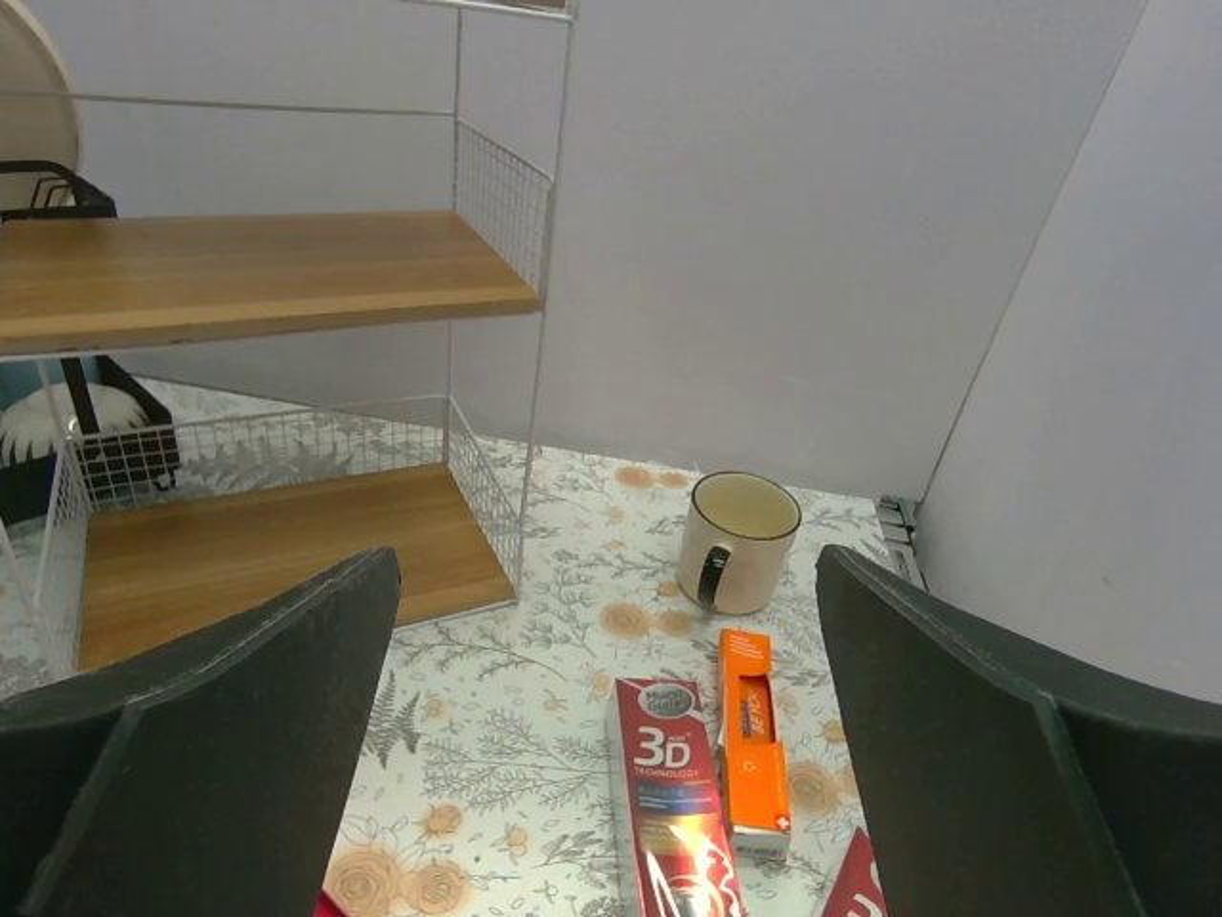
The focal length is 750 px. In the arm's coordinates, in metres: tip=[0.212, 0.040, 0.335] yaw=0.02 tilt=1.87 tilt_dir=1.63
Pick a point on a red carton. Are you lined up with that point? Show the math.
Red carton: at (676, 864)
Where the gripper would land if it went straight down: below the picture
Error right in the picture ≈ 0.071 m
Error up in the picture ≈ 0.102 m
Picture right, in the arm's axes = (cos(yaw), sin(yaw)) = (cos(0.02), sin(0.02)) = (1.000, 0.020)
Picture up, in the arm's axes = (-sin(yaw), cos(yaw)) = (-0.020, 1.000)
Move = error right × picture right + error up × picture up = 0.071 × (1.000, 0.020) + 0.102 × (-0.020, 1.000) = (0.069, 0.103) m
New position = tip + move = (0.212, 0.040) + (0.069, 0.103) = (0.281, 0.143) m
Distance to move = √(0.069² + 0.103²) = 0.124 m
Lined up (within 0.02 m)? 0.124 ≥ 0.02, so no
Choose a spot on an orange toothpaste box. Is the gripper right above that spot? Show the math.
Orange toothpaste box: at (753, 778)
Where the gripper would land if it went straight down: below the picture
Error right in the picture ≈ 0.123 m
Error up in the picture ≈ 0.163 m
Picture right, in the arm's axes = (cos(yaw), sin(yaw)) = (cos(0.02), sin(0.02)) = (1.000, 0.020)
Picture up, in the arm's axes = (-sin(yaw), cos(yaw)) = (-0.020, 1.000)
Move = error right × picture right + error up × picture up = 0.123 × (1.000, 0.020) + 0.163 × (-0.020, 1.000) = (0.120, 0.165) m
New position = tip + move = (0.212, 0.040) + (0.120, 0.165) = (0.332, 0.205) m
Distance to move = √(0.120² + 0.165²) = 0.204 m
Lined up (within 0.02 m)? 0.204 ≥ 0.02, so no
